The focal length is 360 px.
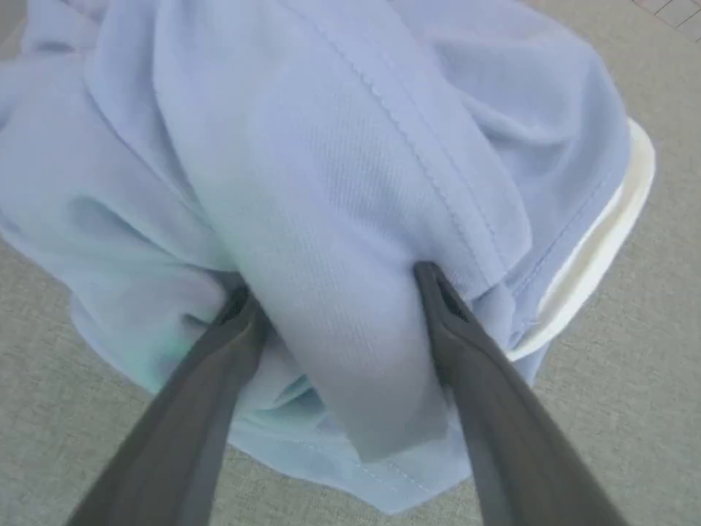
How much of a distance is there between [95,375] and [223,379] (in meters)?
0.098

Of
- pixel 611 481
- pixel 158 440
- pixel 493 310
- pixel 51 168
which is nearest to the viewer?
pixel 158 440

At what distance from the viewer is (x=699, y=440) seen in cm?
16.7

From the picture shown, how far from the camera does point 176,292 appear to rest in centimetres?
9.0

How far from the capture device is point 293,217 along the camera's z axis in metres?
0.080

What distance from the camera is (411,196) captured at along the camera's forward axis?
0.290 ft

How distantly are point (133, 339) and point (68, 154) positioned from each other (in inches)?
1.93

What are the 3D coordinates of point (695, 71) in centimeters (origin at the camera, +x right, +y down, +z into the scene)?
(22.9, -12.7, 22.9)

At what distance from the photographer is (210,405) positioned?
0.221ft

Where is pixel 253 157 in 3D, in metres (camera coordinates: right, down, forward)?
(-0.021, -0.024, 0.077)

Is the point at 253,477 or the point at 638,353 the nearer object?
the point at 253,477

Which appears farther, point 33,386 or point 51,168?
point 33,386

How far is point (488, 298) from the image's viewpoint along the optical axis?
10.6 centimetres

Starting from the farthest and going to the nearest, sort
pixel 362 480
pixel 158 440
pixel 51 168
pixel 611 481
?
pixel 611 481 → pixel 362 480 → pixel 51 168 → pixel 158 440

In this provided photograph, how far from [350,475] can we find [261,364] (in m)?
0.063

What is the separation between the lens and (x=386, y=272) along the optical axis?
89 mm

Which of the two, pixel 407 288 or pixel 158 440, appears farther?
pixel 407 288

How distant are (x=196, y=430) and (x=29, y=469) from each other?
12.3 centimetres

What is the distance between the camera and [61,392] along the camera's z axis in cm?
13.1

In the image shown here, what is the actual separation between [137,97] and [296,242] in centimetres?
5.6

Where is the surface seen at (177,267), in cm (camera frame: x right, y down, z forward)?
(-4.5, 0.1, 9.1)

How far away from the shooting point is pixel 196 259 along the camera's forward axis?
0.292ft

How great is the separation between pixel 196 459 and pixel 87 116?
8.4cm
